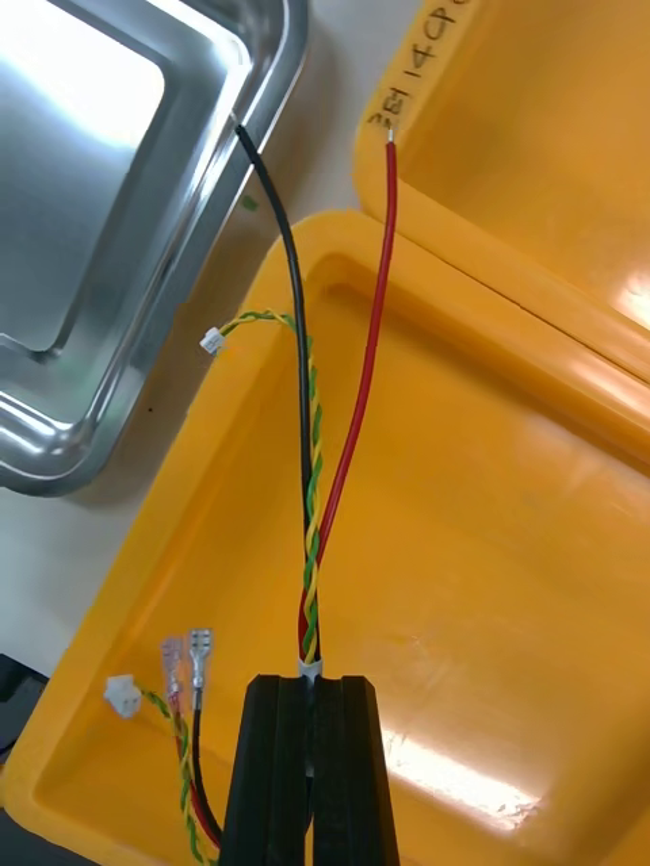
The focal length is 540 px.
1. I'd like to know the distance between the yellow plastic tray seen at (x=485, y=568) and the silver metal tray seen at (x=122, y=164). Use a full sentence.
The estimated distance from the silver metal tray seen at (x=122, y=164) to the yellow plastic tray seen at (x=485, y=568) is 266 mm.
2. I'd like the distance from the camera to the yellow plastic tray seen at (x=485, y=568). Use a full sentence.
The scene depth at the yellow plastic tray seen at (x=485, y=568) is 277 mm.
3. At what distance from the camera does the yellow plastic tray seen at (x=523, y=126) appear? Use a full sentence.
The distance from the camera to the yellow plastic tray seen at (x=523, y=126) comes out to 234 mm.
